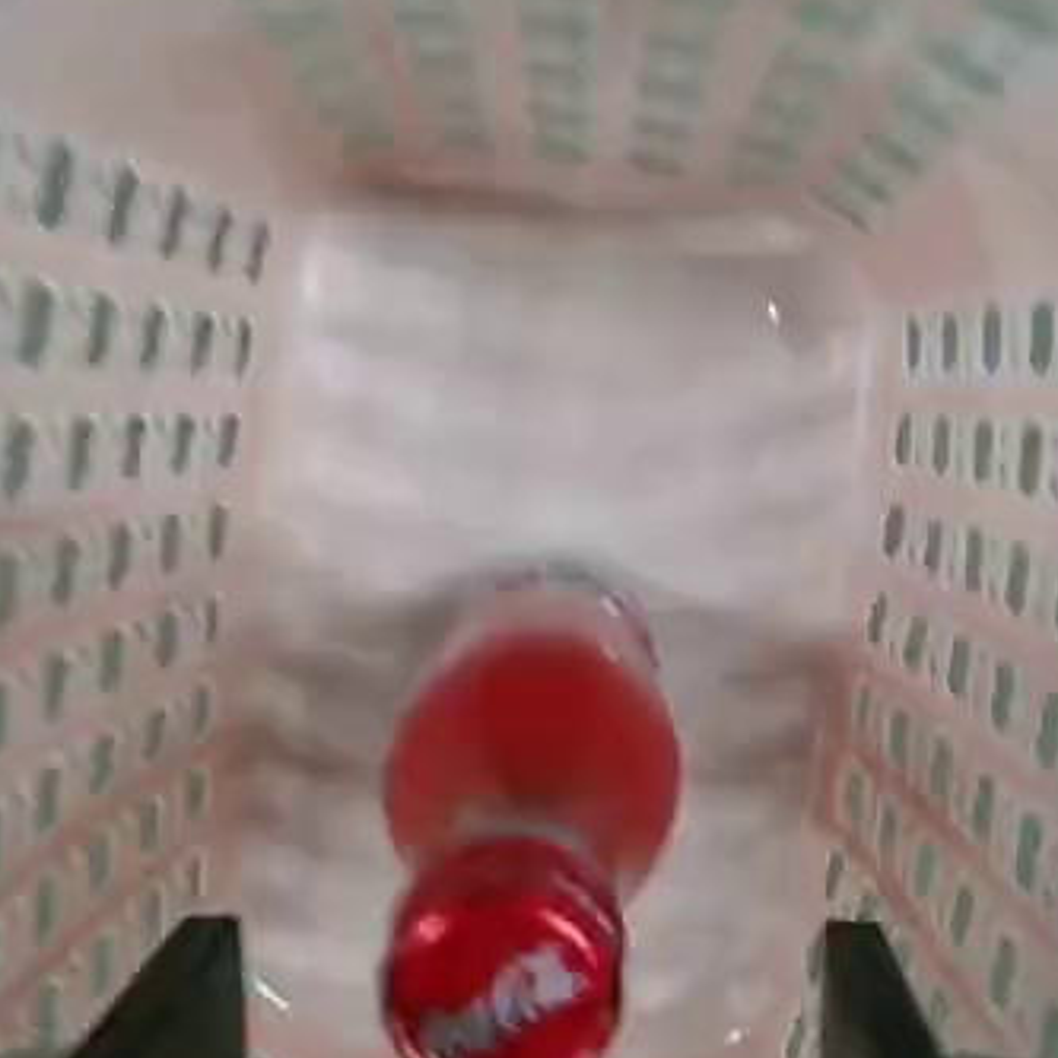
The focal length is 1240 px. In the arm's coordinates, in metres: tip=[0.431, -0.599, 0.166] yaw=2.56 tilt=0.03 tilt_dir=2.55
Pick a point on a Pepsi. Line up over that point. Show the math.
Pepsi: at (538, 748)
Where the gripper would land: (537, 957)
Offset right in the image ≈ 0.000 m
Offset up in the image ≈ 0.018 m
Image right, in the arm's axes = (cos(yaw), sin(yaw)) = (cos(2.56), sin(2.56)) = (-0.836, 0.549)
Image up, in the arm's axes = (-sin(yaw), cos(yaw)) = (-0.549, -0.836)
Move = offset right · image right + offset up · image up = 0.000 · (-0.836, 0.549) + 0.018 · (-0.549, -0.836) = (-0.010, -0.015) m
New position = tip + move = (0.431, -0.599) + (-0.010, -0.015) = (0.421, -0.614) m
Distance to move = √((-0.010)² + (-0.015)²) = 0.018 m
Lined up before moving (within 0.02 m)? 0.018 < 0.02, so yes
